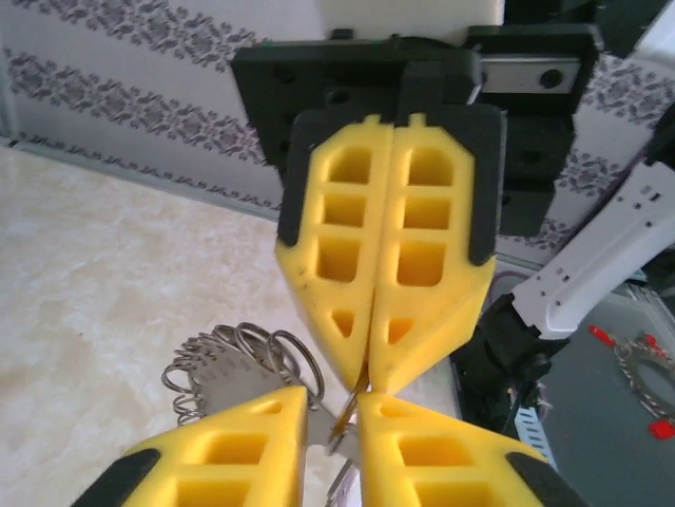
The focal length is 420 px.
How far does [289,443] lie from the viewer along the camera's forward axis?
67 mm

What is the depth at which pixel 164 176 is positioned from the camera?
2.399 ft

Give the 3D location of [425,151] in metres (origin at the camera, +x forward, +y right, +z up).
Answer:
(0.101, 0.023, 0.026)

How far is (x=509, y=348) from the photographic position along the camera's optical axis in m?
0.469

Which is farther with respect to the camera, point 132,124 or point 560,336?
point 132,124

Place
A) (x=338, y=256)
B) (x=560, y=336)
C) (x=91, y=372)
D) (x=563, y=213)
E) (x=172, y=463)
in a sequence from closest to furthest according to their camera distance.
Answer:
(x=172, y=463), (x=338, y=256), (x=91, y=372), (x=560, y=336), (x=563, y=213)

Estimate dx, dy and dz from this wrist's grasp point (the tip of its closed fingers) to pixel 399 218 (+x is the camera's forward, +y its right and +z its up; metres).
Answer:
(0.002, 0.015, 0.043)

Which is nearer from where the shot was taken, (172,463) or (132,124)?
(172,463)

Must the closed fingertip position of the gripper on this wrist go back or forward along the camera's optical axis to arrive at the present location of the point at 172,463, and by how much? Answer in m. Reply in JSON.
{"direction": "back", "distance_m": 0.033}

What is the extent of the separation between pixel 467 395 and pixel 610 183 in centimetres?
47.6

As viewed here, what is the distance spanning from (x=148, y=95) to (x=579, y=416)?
2.603 ft

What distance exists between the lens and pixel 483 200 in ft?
0.308

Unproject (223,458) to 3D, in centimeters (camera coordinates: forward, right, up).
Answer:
(7.3, -1.9, -3.6)

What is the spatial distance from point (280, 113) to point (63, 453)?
1.247ft

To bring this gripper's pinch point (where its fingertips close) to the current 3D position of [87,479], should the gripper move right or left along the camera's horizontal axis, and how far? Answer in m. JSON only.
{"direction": "left", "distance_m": 0.208}

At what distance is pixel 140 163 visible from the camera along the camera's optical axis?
715 millimetres

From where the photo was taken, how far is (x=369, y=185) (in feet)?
0.328

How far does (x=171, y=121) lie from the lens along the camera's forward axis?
0.664m

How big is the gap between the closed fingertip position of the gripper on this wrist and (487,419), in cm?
49.2

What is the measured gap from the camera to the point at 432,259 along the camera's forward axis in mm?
97

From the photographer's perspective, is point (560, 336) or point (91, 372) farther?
point (560, 336)

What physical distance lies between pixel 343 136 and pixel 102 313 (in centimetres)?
45.2

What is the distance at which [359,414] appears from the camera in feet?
0.269

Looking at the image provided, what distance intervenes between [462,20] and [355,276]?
8.3 cm

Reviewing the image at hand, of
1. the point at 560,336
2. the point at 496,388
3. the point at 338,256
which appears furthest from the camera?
the point at 496,388

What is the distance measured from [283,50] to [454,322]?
90 mm

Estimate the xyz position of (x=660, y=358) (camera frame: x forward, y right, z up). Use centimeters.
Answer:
(72.8, 58.6, -18.0)
